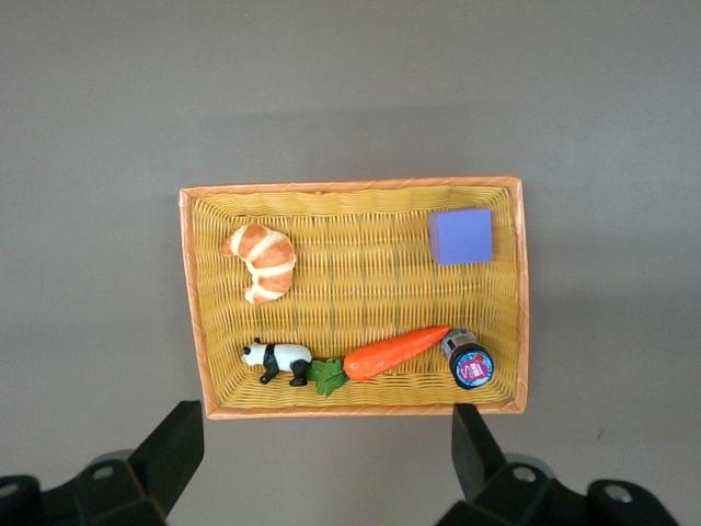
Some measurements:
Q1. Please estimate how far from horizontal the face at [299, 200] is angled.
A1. Roughly 63 deg

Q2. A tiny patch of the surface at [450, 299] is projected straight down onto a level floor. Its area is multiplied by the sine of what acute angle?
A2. Roughly 89 deg

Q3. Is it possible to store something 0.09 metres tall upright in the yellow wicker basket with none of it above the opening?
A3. No

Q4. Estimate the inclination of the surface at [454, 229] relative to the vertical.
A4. Roughly 89 deg

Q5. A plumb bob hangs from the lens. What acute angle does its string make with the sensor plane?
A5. Roughly 83 deg

